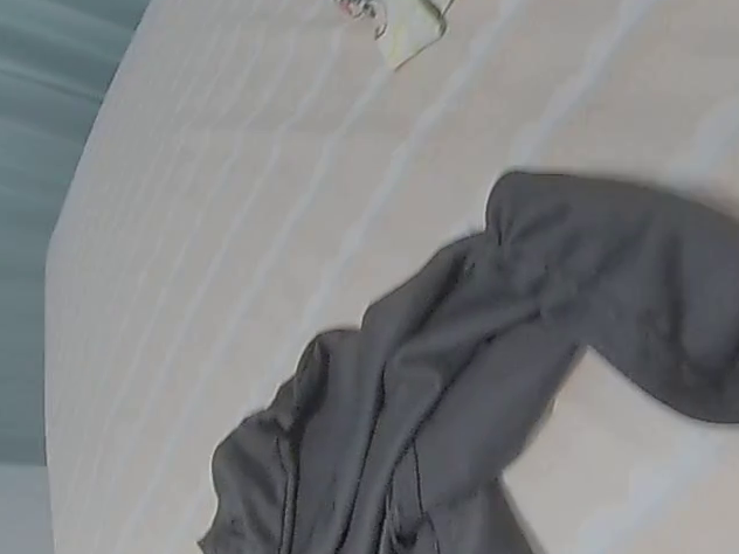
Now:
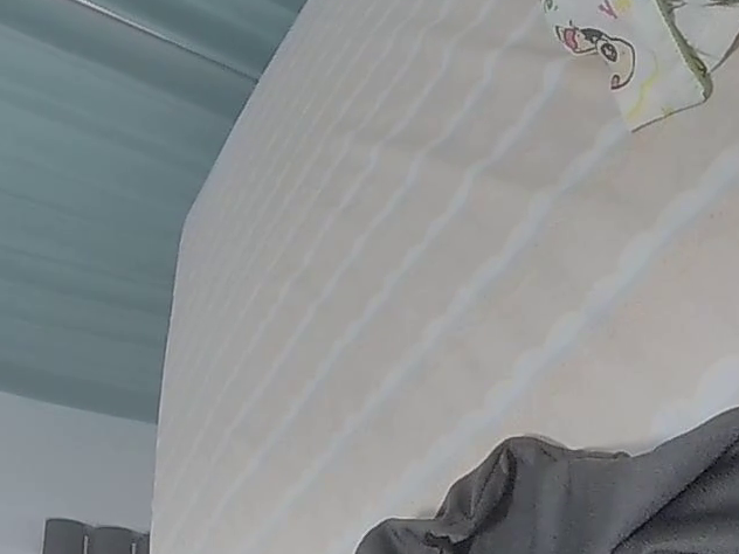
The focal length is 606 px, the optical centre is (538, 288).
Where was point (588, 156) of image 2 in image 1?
[364, 96]
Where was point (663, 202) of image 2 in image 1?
[415, 118]
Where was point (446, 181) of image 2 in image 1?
[263, 144]
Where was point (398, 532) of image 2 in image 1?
[240, 431]
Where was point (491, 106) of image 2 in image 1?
[294, 75]
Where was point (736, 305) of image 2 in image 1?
[465, 180]
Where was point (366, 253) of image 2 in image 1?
[206, 222]
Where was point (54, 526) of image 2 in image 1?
out of view
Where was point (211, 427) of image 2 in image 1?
[93, 425]
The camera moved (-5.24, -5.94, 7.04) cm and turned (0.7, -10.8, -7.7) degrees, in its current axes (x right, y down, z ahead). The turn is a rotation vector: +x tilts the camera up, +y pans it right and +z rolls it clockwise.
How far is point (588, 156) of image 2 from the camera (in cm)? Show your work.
Match in image 1: (364, 96)
Lens distortion: too large to triangulate
Estimated depth: about 33.1 cm
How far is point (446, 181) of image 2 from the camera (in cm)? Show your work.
Match in image 1: (263, 144)
Lens distortion: too large to triangulate
Estimated depth: about 43.8 cm
